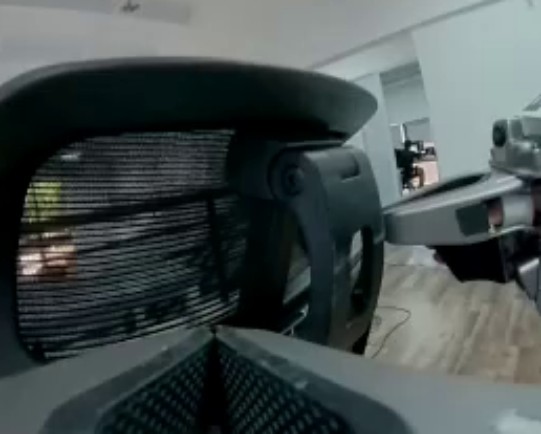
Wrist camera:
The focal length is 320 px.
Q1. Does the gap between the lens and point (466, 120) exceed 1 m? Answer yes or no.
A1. yes

